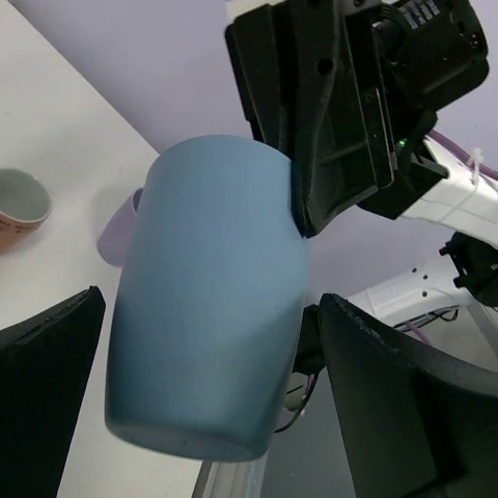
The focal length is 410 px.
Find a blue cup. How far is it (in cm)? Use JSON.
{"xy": [214, 282], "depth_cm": 12.6}
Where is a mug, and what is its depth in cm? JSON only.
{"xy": [11, 204], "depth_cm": 45.5}
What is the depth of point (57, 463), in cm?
11.2
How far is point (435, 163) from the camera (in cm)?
31.5
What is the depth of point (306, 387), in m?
0.673
